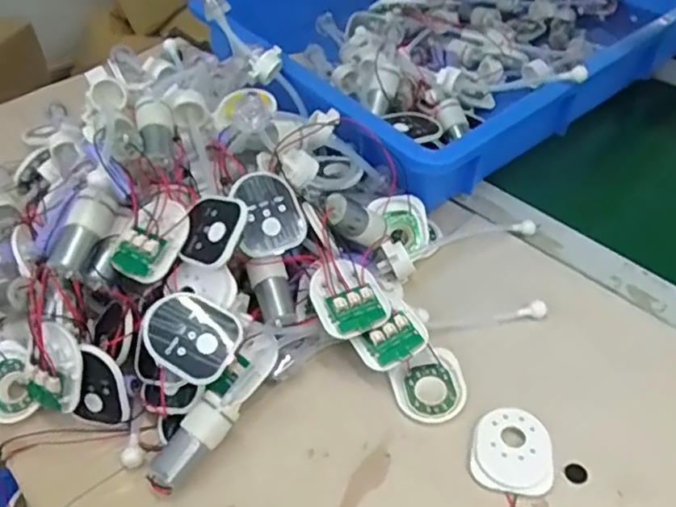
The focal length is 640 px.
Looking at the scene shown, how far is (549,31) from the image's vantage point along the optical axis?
823mm

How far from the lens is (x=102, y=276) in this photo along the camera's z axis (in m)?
0.442

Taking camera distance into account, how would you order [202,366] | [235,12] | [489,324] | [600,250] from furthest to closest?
[235,12], [600,250], [489,324], [202,366]

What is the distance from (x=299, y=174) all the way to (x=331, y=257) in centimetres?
6.9

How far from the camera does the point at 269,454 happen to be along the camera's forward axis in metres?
0.415

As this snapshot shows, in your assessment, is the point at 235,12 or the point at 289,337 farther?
the point at 235,12

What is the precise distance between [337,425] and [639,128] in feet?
1.852

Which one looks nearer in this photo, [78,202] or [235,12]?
[78,202]

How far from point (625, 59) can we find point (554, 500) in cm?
47.9

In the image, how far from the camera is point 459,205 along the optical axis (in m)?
0.594

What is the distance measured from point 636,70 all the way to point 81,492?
0.679m

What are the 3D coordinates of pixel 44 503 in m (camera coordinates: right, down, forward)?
(-0.183, 0.155, 0.398)

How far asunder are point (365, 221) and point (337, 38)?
1.447 feet

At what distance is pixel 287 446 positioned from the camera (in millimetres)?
418

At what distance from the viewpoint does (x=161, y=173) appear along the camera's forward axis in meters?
0.467

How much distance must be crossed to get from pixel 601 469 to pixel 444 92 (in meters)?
0.379

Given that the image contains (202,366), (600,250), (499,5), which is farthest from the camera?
(499,5)

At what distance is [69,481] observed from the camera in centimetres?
40.7

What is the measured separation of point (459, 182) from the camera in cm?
56.9

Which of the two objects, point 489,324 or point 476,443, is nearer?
point 476,443

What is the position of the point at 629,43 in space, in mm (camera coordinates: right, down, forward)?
(295, -213, 647)

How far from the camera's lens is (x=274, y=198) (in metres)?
0.457

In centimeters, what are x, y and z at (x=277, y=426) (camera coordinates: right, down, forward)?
(-4.1, 11.6, 42.9)
